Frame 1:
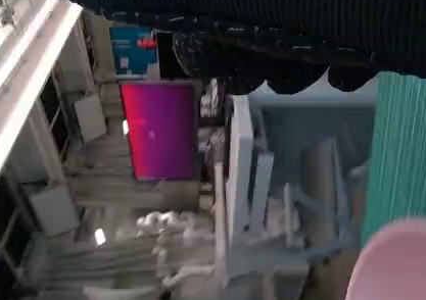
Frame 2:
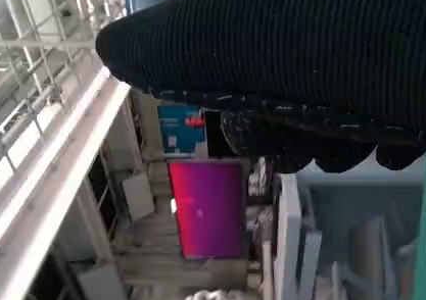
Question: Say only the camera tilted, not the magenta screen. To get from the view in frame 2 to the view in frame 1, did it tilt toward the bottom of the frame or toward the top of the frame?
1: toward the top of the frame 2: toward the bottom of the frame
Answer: 2

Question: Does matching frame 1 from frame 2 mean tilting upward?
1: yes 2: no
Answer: 2

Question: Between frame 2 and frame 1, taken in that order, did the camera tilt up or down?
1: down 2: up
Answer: 1

